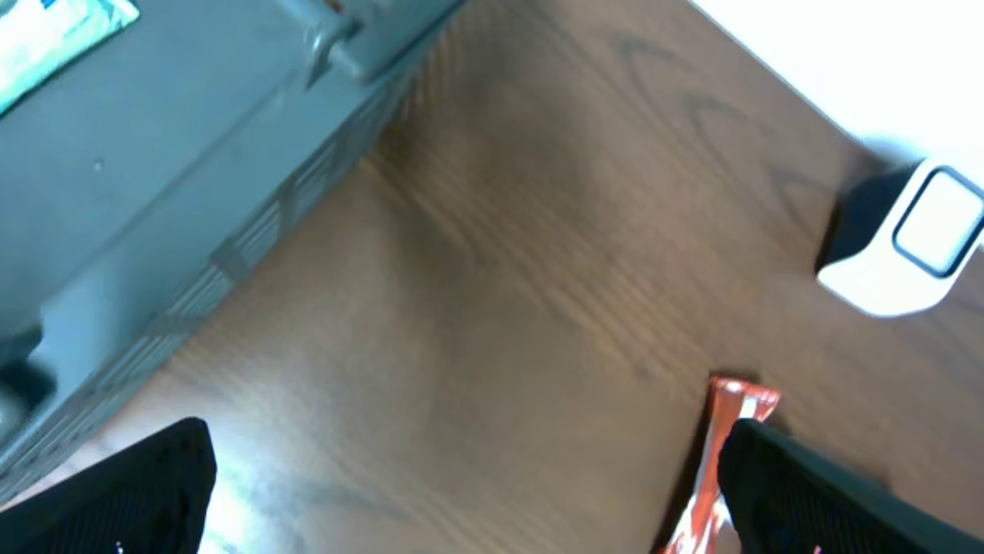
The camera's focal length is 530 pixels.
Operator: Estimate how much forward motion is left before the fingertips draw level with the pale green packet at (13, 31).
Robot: About 10.0 inches.
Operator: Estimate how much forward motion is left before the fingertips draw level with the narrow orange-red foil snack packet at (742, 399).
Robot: About 10.5 inches.
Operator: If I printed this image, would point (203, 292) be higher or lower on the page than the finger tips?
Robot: In the image, point (203, 292) appears higher than the finger tips.
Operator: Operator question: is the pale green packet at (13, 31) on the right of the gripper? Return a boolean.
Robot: false
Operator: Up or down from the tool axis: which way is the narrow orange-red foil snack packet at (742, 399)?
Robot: Move down.
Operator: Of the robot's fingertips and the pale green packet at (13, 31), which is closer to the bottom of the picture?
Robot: The robot's fingertips are nearer the bottom of the picture than the pale green packet at (13, 31).
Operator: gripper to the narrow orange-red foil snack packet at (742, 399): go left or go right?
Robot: Hmm, right.
